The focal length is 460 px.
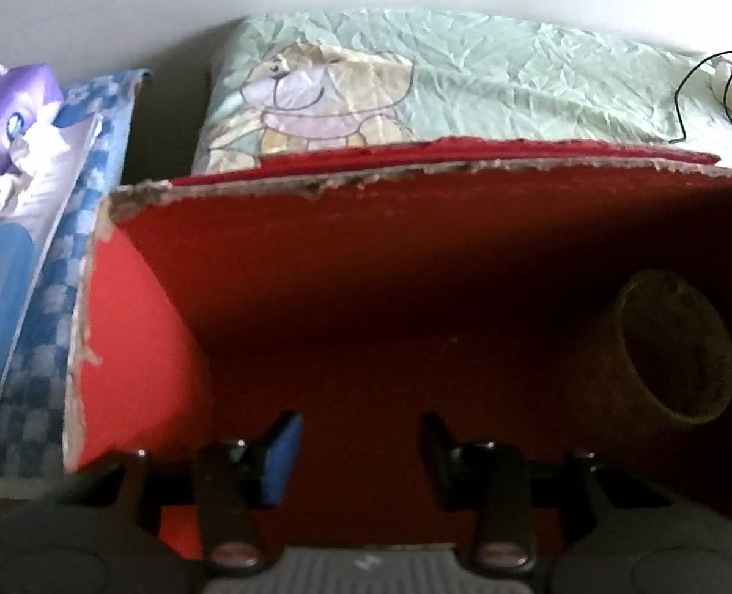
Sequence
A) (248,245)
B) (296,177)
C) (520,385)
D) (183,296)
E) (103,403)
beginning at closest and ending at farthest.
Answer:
(103,403), (296,177), (248,245), (183,296), (520,385)

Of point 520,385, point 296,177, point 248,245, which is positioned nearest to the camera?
point 296,177

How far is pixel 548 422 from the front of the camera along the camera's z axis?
220 mm

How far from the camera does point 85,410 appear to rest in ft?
0.30

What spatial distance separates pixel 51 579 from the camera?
0.145ft

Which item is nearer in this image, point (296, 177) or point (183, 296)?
point (296, 177)

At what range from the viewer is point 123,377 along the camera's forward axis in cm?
11.9

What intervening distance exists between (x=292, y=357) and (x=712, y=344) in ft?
0.77

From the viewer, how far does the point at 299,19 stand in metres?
0.42

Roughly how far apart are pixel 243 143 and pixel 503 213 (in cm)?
22.8

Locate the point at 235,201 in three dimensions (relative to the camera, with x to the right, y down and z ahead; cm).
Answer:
(-3.8, -2.8, 12.8)

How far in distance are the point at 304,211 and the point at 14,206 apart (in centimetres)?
31.7

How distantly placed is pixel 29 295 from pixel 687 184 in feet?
1.28

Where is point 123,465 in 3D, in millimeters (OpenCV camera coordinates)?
(-51, 35, 81)

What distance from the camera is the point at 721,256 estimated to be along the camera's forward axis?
19.6 cm

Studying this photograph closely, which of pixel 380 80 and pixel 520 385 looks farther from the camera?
pixel 380 80

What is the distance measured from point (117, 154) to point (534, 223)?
34.3 centimetres

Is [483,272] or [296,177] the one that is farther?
[483,272]

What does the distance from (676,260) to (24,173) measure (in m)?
0.47

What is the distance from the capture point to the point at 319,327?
0.21 meters

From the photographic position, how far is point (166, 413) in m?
0.15

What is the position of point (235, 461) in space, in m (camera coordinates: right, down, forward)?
(-0.030, 0.038, 0.097)

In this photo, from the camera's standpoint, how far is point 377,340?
0.769 ft
